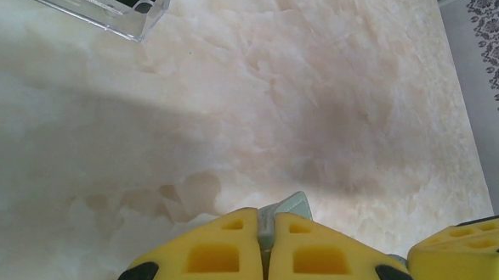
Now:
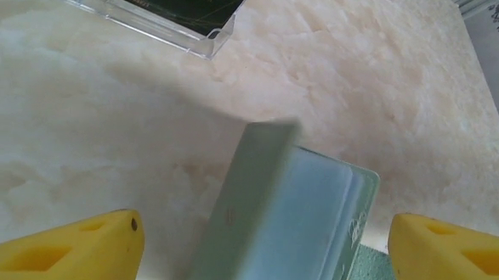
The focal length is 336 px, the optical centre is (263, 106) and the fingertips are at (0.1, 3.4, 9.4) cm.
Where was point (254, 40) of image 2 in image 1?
[204, 17]
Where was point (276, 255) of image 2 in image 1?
out of view
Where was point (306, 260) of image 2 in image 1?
out of view
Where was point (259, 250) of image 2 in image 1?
out of view
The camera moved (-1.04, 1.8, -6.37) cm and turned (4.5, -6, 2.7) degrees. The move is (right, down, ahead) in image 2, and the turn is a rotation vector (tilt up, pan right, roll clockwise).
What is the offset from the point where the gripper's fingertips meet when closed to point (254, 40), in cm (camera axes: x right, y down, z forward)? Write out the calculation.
In image 1: (204, 17)
Lens distortion: small
Without the rotation = (204, 17) rotated by (-4.5, 6, -2.7) degrees = (237, 48)
Shift in x = 237 − 254 = -17 px
Pixels from centre = 237 − 263 = -26 px
Depth = (focal length × move right − pixels from centre × move ahead) ÷ shift = (336 × (-1.04) − (-26) × (-6.37)) ÷ (-17) = (-349.44 − 165.62) ÷ (-17) = -515.06 ÷ (-17) = 30.3 cm
Right of the camera = (x − centre x) × depth ÷ focal length = (254 − 263) × 30.3 ÷ 336 = -0.8 cm
Down from the camera = (y − centre y) × depth ÷ focal length = (40 − 106) × 30.3 ÷ 336 = -6.0 cm
Offset = (right, down, depth) − fingertips = (-0.8, -6.0, 30.3) − (0.1, 3.4, 9.4) = (-0.9, -9.4, 20.9) cm
If I closed now, would that point be between the fingertips? no
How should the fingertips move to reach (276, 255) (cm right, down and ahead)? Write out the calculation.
In image 1: out of view, so can't triangulate
Depth ≈ 15.8 cm
Right of the camera = (x − centre x) × depth ÷ focal length = (276 − 263) × 15.8 ÷ 336 = 0.6 cm
Down from the camera = (y − centre y) × depth ÷ focal length = (255 − 106) × 15.8 ÷ 336 = 7.0 cm
Offset = (right, down, depth) − fingertips = (0.6, 7.0, 15.8) − (0.1, 3.4, 9.4) = (0.5, 3.6, 6.4) cm
If I closed now, would that point be between the fingertips? no
